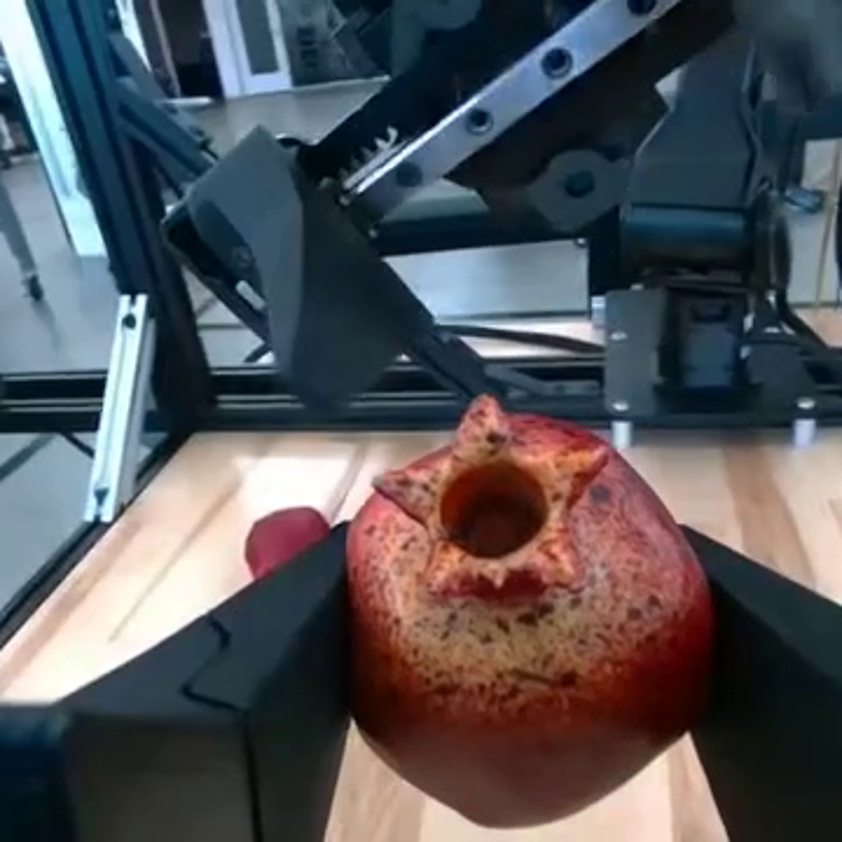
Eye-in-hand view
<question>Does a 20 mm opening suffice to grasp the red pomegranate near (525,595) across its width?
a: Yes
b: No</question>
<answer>b: No</answer>
